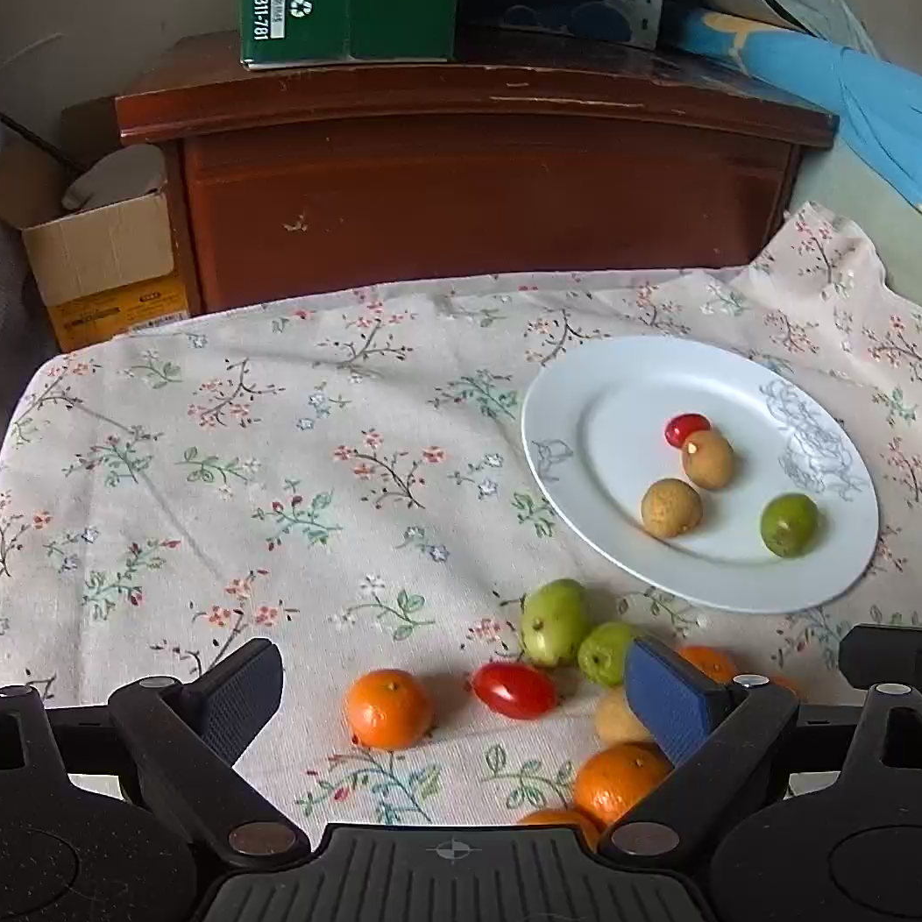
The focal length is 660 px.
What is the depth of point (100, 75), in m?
0.542
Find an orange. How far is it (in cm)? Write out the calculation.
Pixel: (388, 705)
Edges: (350, 726), (425, 693)
Apparent size = sqrt((425 - 350)^2 + (726 - 693)^2) = 82 px
Real size: about 2.8 cm
Depth = focal length * real size / apparent size = 660 * 2.8 / 82 = 22.5 cm
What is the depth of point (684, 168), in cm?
40.1
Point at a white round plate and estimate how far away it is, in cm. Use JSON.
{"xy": [597, 409], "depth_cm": 35.4}
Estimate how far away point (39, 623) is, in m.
0.239
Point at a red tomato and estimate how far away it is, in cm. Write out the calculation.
Pixel: (514, 690)
Edges: (472, 676), (555, 703)
Apparent size = sqrt((555 - 472)^2 + (703 - 676)^2) = 87 px
Real size: about 3.2 cm
Depth = focal length * real size / apparent size = 660 * 3.2 / 87 = 24.3 cm
